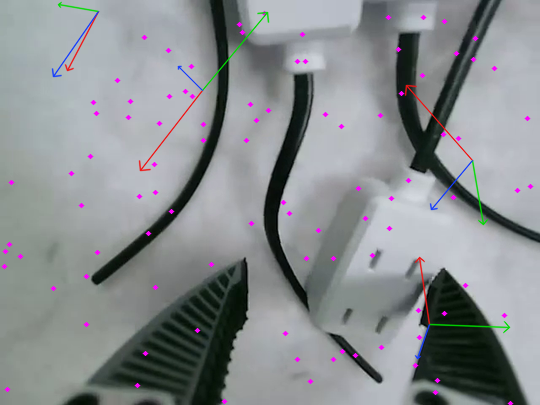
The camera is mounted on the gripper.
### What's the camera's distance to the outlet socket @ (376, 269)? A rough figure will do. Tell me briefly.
Estimated at 126 mm.

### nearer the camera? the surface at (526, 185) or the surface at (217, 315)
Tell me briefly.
The surface at (217, 315) is nearer.

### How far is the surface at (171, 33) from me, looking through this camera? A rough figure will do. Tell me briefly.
Around 97 mm.

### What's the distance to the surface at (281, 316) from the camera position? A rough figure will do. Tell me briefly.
Estimated at 142 mm.

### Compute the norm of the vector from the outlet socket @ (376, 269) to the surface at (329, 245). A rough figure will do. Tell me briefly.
About 17 mm.

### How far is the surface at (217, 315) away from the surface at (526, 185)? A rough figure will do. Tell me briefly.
It's about 104 mm.

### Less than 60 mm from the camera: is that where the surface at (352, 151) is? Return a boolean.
False

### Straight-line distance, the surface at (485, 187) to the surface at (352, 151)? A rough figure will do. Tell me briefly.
Close to 45 mm.

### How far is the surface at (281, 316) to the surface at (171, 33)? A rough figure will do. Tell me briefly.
Roughly 101 mm in a straight line.

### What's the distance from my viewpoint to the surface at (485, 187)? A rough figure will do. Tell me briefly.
It's about 122 mm away.

